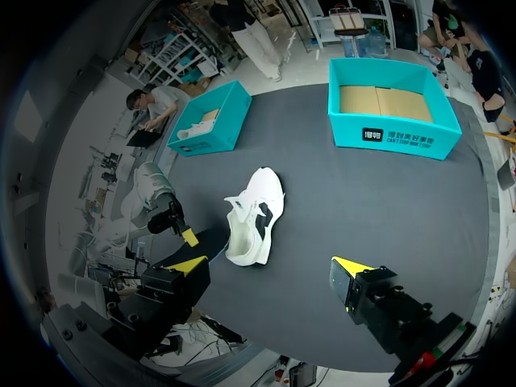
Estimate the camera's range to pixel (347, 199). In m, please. 0.413 meters
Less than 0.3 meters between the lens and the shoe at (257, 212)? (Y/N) N
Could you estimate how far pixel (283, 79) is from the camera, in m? 1.875 meters
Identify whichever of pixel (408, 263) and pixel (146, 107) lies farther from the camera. pixel (146, 107)
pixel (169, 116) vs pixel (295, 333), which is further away pixel (169, 116)
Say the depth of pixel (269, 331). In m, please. 0.391 meters
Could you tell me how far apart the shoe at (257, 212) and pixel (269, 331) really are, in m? 0.364 meters
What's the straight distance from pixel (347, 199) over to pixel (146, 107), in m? 1.960 meters
